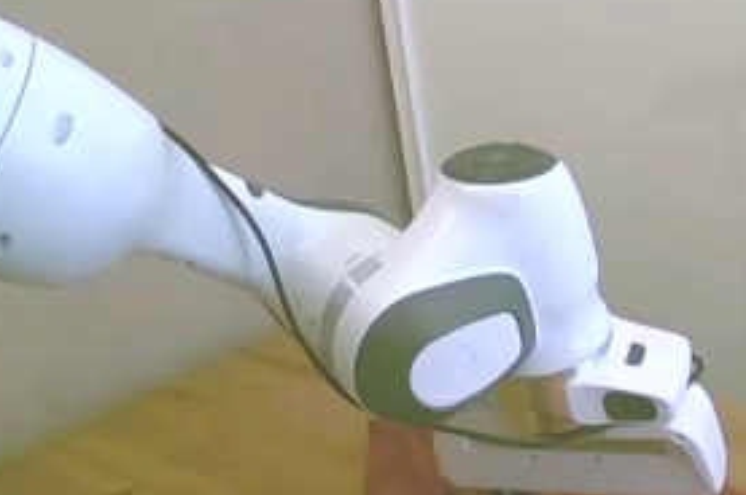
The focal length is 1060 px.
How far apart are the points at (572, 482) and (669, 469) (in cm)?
7.1
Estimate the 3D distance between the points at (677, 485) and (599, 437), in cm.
5.9
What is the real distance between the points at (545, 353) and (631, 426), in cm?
7.7
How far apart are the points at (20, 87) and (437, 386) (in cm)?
26.8
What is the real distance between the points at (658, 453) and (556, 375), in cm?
9.5
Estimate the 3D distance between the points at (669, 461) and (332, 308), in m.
0.242
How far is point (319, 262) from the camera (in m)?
0.647
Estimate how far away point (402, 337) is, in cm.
57.2
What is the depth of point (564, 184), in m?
0.620
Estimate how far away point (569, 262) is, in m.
0.623
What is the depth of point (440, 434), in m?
0.738
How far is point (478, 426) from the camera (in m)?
0.722
